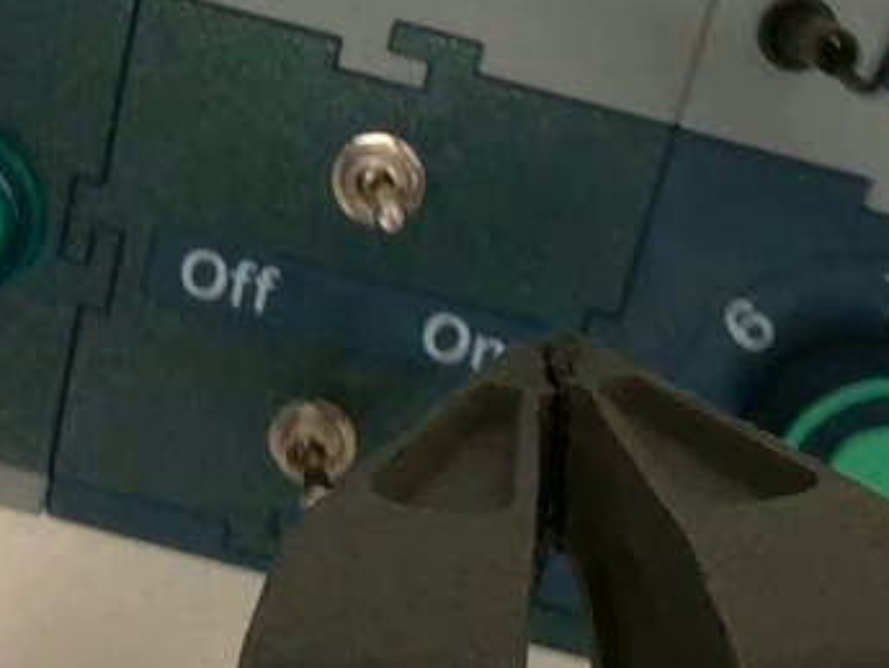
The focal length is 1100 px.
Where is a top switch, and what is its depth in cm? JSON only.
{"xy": [377, 181], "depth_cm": 20.3}
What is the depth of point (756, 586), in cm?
7.5
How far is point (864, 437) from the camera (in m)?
0.19
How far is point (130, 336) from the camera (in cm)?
21.3
